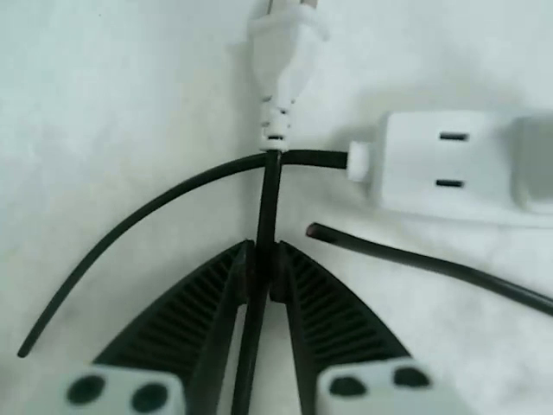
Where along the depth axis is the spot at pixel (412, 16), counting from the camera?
About 127 mm.

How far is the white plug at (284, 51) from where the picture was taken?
It's roughly 130 mm from the lens.

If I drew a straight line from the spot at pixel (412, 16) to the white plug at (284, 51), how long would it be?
My estimate is 42 mm.

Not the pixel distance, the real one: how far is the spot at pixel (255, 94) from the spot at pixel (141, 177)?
I get 49 mm.

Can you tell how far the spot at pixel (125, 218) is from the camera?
I'd say 137 mm.

